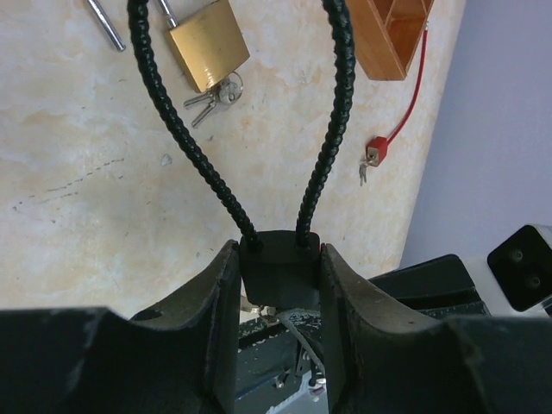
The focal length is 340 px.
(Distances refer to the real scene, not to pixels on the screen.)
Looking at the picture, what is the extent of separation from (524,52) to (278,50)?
23.03 inches

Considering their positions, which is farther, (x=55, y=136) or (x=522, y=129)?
(x=522, y=129)

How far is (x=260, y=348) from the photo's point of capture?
1.312ft

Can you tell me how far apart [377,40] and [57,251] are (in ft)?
1.167

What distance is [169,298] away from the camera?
0.284ft

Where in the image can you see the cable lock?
[278,260]

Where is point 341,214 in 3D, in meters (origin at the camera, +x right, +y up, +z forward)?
(0.087, -0.010, 0.477)

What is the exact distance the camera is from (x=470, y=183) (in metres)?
0.680

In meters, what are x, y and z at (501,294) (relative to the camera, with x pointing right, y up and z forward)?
(0.135, -0.053, 0.204)

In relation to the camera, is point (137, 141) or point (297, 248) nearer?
point (297, 248)

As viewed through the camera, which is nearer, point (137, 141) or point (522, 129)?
point (137, 141)

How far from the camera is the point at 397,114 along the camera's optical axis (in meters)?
0.534

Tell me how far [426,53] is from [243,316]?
51.5 cm

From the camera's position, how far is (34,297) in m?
0.206

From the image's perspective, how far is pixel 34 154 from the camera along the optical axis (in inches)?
7.39

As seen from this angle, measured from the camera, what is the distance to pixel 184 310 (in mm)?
76

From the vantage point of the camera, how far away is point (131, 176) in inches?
9.19

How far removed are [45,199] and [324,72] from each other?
0.291m
